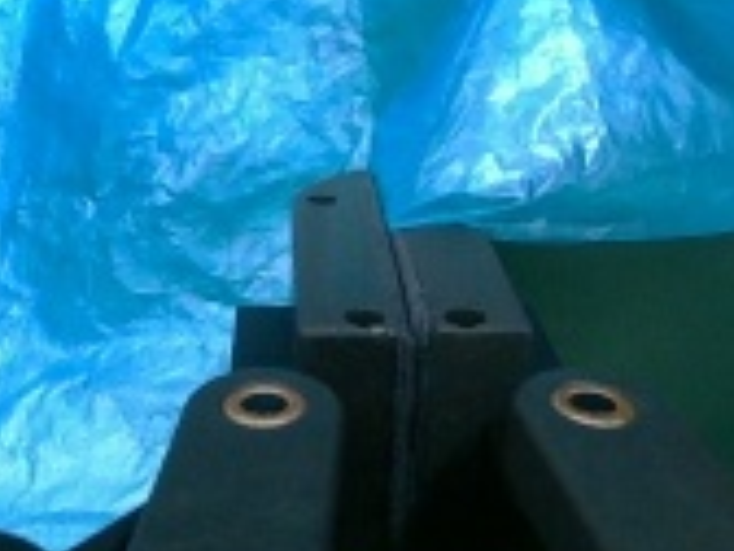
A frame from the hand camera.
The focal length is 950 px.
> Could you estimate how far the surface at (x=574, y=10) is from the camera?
10.9 cm.
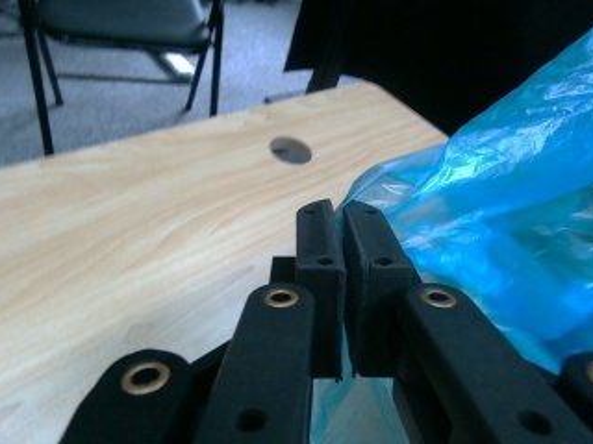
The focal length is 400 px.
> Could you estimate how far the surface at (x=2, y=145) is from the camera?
112.3 cm.
